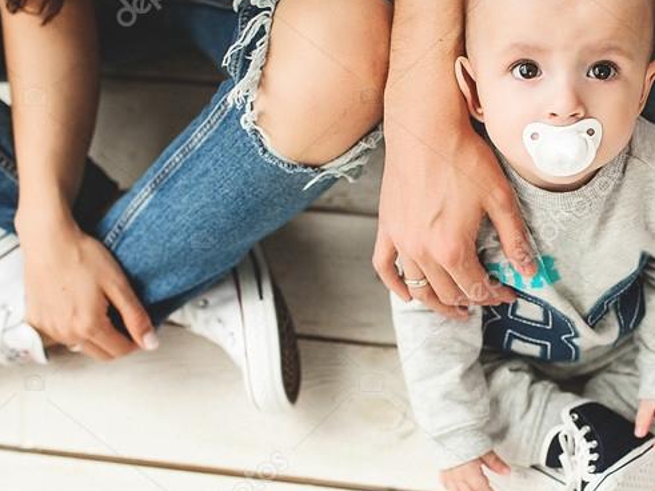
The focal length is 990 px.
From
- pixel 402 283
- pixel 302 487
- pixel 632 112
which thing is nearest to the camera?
pixel 632 112

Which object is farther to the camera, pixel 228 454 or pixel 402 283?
pixel 228 454

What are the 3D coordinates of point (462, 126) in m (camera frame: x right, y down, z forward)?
(0.10, -0.09, 0.76)

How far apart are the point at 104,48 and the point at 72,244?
26 cm

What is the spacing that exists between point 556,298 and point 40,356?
52 cm

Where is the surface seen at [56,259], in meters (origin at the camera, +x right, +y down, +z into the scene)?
(-0.24, 0.01, 0.94)

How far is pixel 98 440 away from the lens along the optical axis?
1051mm

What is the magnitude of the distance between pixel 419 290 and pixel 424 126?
0.45ft

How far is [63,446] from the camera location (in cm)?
105

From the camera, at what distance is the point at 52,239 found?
3.09 ft

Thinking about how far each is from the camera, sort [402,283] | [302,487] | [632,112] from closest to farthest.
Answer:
[632,112], [402,283], [302,487]

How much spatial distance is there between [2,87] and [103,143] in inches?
5.6

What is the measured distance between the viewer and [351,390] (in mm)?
1031

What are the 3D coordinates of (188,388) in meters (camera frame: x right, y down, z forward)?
(-0.14, 0.15, 1.06)

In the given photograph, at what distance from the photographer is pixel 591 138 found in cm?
69

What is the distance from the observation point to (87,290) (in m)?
0.94

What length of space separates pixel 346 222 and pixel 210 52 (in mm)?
229

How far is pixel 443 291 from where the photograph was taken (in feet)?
2.64

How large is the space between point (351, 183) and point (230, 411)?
0.28 m

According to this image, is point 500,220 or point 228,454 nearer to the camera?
point 500,220

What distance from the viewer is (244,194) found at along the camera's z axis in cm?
87

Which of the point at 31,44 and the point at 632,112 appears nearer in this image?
the point at 632,112

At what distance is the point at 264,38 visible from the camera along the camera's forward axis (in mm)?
835
